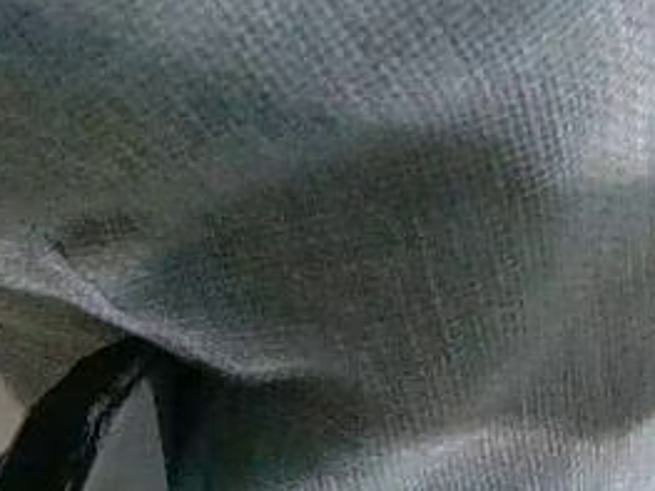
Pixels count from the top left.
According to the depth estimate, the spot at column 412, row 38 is 6.6cm from the camera.
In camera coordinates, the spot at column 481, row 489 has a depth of 10.2cm.
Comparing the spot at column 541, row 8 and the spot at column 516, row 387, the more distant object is the spot at column 516, row 387.
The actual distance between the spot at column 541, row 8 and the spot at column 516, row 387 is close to 4.0cm.
